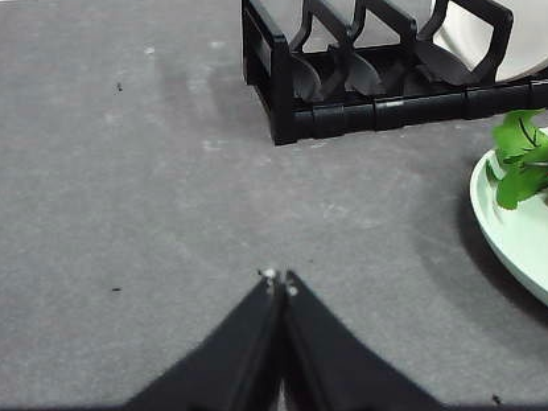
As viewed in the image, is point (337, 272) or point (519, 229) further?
point (519, 229)

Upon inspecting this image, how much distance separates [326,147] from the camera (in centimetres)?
41.6

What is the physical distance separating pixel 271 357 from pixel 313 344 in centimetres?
1.6

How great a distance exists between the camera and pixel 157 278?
31.2 cm

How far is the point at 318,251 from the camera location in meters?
0.328

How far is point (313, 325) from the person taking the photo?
10.3cm

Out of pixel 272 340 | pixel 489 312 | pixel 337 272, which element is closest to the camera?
pixel 272 340

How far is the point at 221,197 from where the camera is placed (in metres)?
0.370

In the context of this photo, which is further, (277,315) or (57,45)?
(57,45)

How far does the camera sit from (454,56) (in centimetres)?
50.3

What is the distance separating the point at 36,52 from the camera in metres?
0.562

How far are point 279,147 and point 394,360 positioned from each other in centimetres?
18.9

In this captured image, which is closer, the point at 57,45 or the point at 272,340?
the point at 272,340

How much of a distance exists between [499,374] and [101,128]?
313mm

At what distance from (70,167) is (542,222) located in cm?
29.4

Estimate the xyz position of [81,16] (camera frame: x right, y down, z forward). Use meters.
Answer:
(-0.208, -0.205, 0.643)

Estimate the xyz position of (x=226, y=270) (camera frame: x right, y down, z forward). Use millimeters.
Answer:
(-25, 34, 316)

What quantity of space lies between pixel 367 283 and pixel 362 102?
0.542 feet

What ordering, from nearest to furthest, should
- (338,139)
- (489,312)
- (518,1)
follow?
(489,312) < (338,139) < (518,1)

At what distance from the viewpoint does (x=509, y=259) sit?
0.282 metres

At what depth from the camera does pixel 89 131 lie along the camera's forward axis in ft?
1.435

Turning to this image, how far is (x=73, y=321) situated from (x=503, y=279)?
0.214 m

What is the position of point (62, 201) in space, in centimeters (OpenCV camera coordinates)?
(-12.8, -0.3, 36.6)
